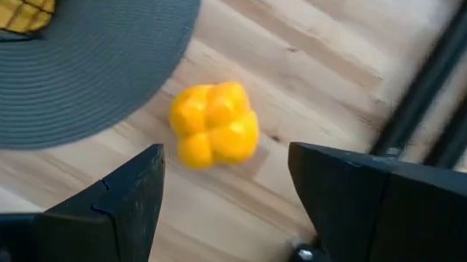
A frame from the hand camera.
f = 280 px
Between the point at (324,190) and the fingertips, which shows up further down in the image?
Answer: The point at (324,190).
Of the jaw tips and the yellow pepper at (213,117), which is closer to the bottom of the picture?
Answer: The jaw tips.
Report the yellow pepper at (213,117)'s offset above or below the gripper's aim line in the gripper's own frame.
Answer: 2.7 centimeters down.
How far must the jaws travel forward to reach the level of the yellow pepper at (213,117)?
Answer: Roughly 9.8 centimeters.
